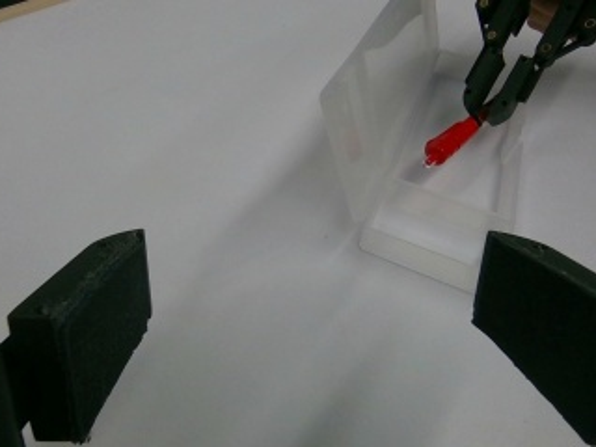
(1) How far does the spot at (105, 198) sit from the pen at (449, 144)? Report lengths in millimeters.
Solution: 204mm
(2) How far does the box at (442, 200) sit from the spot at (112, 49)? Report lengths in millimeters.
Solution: 293mm
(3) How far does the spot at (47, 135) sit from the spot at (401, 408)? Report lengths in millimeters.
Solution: 269mm
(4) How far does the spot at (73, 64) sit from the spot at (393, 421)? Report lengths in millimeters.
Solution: 341mm
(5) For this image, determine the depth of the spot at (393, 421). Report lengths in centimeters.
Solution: 17.0cm
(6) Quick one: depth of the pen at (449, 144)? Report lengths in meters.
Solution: 0.239m
